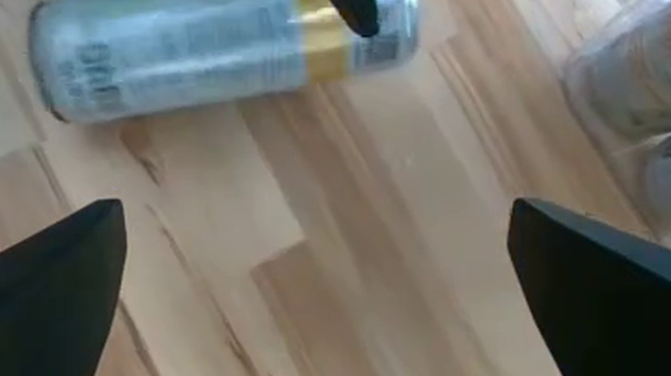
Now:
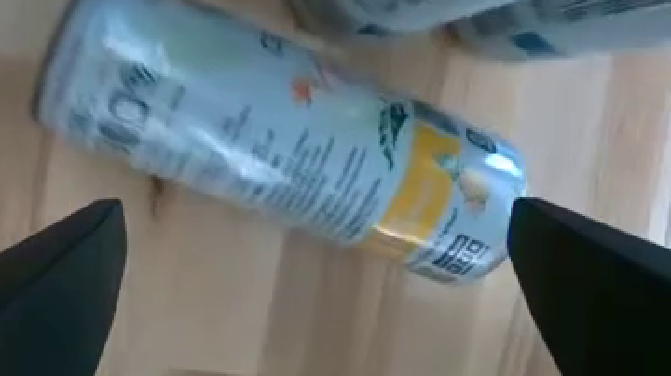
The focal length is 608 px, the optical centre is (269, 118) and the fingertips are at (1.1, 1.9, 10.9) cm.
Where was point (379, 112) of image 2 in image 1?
out of view
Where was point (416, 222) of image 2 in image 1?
[331, 29]
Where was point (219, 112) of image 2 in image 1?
[156, 43]
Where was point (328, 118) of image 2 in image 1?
out of view
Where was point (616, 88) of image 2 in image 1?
out of view
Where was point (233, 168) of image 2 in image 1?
[189, 71]
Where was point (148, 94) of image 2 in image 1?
[103, 59]
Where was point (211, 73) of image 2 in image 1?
[136, 16]
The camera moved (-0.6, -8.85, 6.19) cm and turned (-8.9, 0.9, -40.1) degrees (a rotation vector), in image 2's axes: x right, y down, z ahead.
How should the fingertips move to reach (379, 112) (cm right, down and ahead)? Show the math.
Match in image 1: out of view, so can't triangulate
Depth by eye ≈ 18.9 cm
Right of the camera = (x − centre x) × depth / focal length = (379 − 269) × 18.9 / 608 = 3.4 cm
Down from the camera = (y − centre y) × depth / focal length = (112 − 118) × 18.9 / 608 = -0.2 cm
Offset = (right, down, depth) − fingertips = (3.4, -0.2, 18.9) − (1.1, 1.9, 10.9) = (2.3, -2.1, 8.0) cm
Between the fingers? no
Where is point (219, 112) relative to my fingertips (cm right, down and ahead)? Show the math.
Match in image 1: (156, 43)
Lens distortion: small
Without the rotation = (156, 43) rotated by (8.9, -0.9, 40.1) degrees = (253, -110)
Disparity in y = -110 − 112 = -222 px
Pixels from centre = -110 − 118 = -228 px
Depth = (focal length × move down − pixels from centre × move ahead) / disparity = (608 × (-8.85) − (-228) × 6.19) / (-222) = (-5380.8 − (-1411.32)) / (-222) = -3969.48 / (-222) = 17.9 cm
Right of the camera = (x − centre x) × depth / focal length = (219 − 269) × 17.9 / 608 = -1.5 cm
Down from the camera = (y − centre y) × depth / focal length = (112 − 118) × 17.9 / 608 = -0.2 cm
Offset = (right, down, depth) − fingertips = (-1.5, -0.2, 17.9) − (1.1, 1.9, 10.9) = (-2.6, -2.1, 7.0) cm
Between the fingers? no
